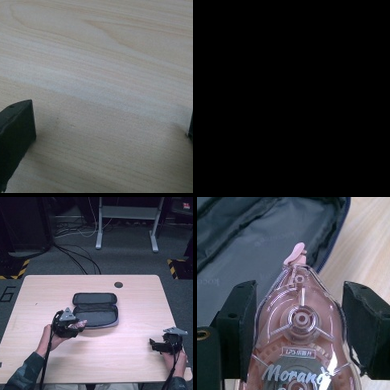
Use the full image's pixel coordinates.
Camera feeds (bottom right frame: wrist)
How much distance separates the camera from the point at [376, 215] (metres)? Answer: In this image, the depth of the point at [376, 215] is roughly 0.270 m.
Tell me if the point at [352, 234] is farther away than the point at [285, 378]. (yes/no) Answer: yes
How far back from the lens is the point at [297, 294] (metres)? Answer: The point at [297, 294] appears at a camera distance of 0.095 m.
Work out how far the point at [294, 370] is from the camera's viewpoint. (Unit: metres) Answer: Looking through the camera, the point at [294, 370] is about 0.079 m away.
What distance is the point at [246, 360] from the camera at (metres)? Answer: The distance from the camera to the point at [246, 360] comes out to 0.078 m.
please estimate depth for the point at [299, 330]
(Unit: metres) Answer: The range from the camera to the point at [299, 330] is 0.087 m.
